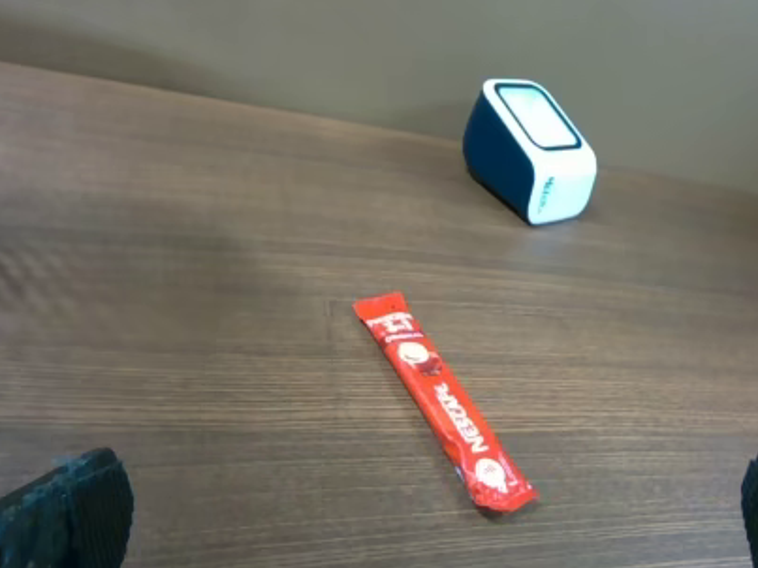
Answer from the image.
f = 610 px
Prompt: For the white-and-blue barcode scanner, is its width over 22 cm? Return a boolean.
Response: False

